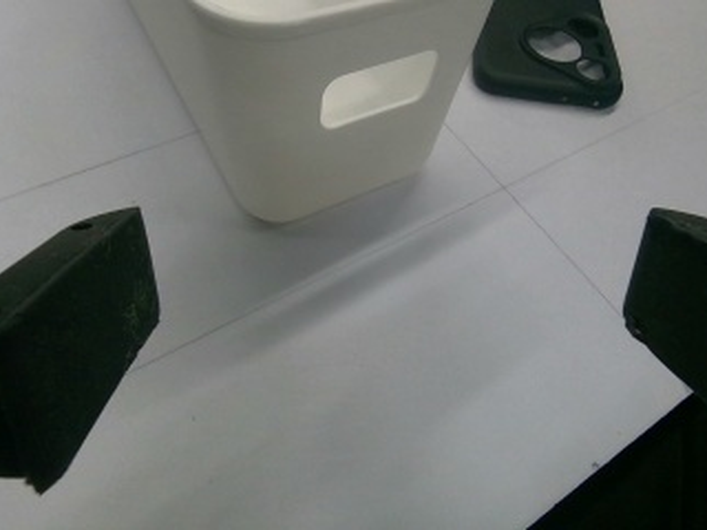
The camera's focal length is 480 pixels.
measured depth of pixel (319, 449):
0.154 m
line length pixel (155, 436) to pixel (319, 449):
0.052 m
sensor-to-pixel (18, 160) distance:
0.203 m
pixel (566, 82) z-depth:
0.242 m
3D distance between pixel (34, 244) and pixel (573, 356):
0.207 m
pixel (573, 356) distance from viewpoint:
0.178 m
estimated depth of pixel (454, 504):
0.149 m
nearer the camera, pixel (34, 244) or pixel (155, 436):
Pixel (155, 436)
